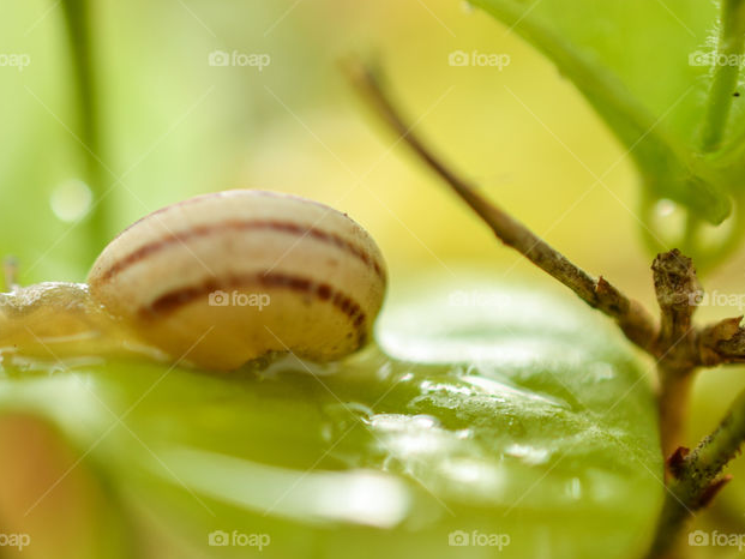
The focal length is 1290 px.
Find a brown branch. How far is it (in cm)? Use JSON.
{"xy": [510, 226], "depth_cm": 5.3}
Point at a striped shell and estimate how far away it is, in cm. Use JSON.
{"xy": [244, 278], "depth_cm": 5.7}
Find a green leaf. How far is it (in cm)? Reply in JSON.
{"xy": [386, 462], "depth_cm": 4.8}
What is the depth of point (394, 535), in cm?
4.7
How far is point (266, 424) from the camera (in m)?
0.05
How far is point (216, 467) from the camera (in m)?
0.05
